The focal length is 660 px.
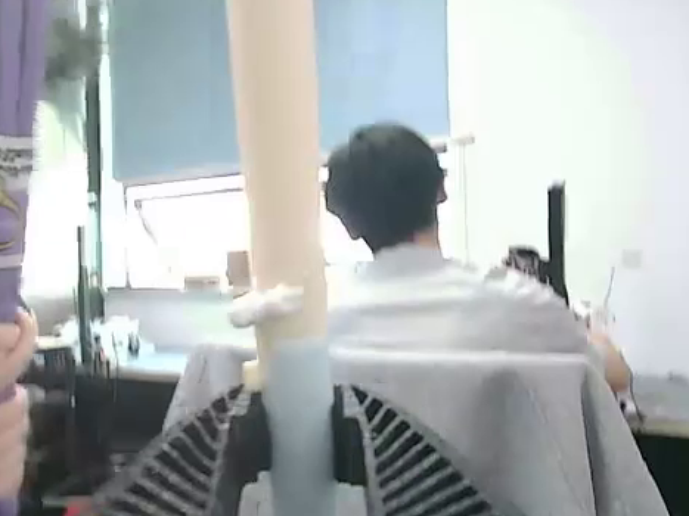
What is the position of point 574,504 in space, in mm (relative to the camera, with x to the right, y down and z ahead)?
(211, 227, 596)

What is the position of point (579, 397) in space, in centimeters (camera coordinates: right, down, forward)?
(22.5, 13.4, 62.6)

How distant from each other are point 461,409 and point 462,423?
0.048 feet

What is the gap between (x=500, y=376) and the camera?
25.21 inches

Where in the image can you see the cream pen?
[270,157]

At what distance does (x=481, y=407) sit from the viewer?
0.64 meters

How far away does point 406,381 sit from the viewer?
26.95 inches

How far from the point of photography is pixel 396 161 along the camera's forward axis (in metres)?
0.93

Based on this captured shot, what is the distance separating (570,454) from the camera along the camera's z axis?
60.8 cm

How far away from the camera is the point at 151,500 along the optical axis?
97mm

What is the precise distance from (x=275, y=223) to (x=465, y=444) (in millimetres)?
581

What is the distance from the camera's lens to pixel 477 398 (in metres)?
0.65

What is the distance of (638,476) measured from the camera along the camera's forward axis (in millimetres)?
616
